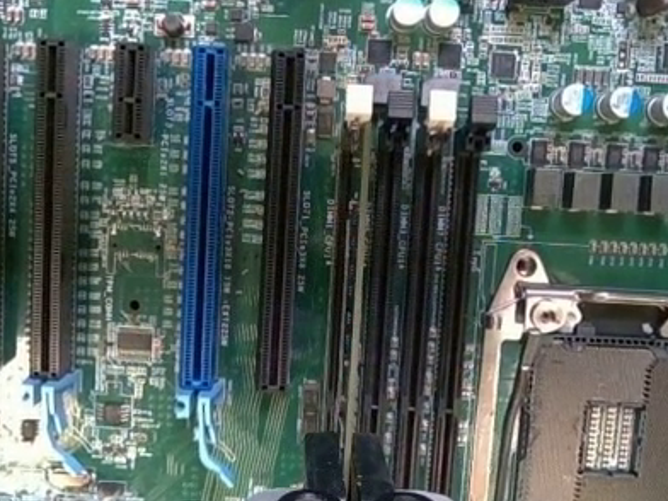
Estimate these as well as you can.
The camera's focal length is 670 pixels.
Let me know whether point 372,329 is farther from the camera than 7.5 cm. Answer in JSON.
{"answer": true}
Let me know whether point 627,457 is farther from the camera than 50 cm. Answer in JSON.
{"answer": false}
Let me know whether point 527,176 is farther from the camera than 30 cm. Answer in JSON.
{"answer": false}
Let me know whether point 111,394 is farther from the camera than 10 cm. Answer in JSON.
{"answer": true}
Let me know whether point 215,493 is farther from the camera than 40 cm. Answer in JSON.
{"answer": false}
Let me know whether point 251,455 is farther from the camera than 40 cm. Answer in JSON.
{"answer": false}
